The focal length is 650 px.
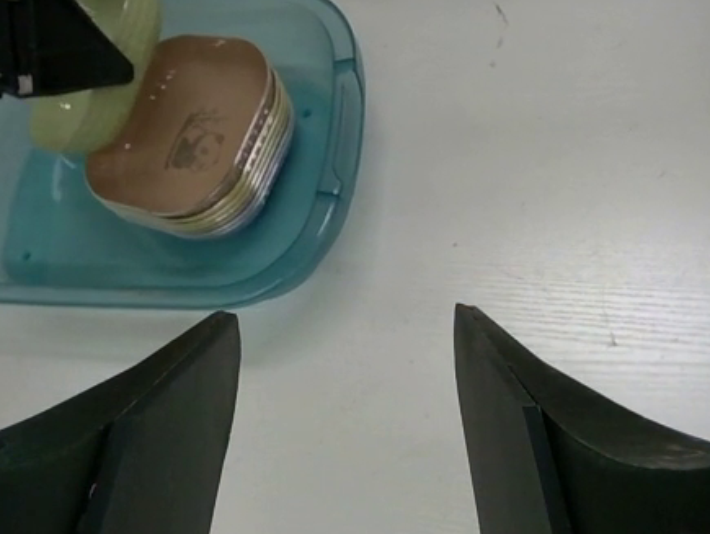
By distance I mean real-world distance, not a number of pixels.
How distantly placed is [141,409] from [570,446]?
0.06 meters

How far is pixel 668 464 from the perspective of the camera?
0.06 metres

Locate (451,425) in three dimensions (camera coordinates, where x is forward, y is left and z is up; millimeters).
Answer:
(415, -62, -101)

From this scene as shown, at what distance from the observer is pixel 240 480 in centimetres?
43.8

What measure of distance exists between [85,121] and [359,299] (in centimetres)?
22.2

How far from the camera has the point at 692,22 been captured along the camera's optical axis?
0.47 m

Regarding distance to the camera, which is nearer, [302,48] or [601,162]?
[601,162]

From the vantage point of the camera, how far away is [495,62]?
500 millimetres

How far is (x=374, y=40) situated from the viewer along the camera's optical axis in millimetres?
537

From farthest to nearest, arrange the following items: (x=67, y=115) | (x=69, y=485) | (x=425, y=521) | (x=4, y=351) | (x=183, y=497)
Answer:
1. (x=4, y=351)
2. (x=67, y=115)
3. (x=425, y=521)
4. (x=183, y=497)
5. (x=69, y=485)

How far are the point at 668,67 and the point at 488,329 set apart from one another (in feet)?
1.39

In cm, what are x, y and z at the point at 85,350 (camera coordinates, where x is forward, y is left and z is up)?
(50.3, 20.7, -6.4)

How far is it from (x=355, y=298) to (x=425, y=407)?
0.09 m

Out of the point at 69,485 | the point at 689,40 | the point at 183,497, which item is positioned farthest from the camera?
the point at 689,40

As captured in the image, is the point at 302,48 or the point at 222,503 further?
the point at 302,48

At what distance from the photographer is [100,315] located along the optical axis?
509 mm

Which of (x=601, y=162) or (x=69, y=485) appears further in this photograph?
(x=601, y=162)

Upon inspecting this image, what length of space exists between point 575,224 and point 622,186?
1.68 inches

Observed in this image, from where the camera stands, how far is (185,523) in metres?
0.11

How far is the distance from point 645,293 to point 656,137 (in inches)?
4.56

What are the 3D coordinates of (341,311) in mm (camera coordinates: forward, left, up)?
(461, 9, -31)

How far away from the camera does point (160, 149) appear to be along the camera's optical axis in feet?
1.54

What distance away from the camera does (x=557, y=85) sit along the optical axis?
479mm
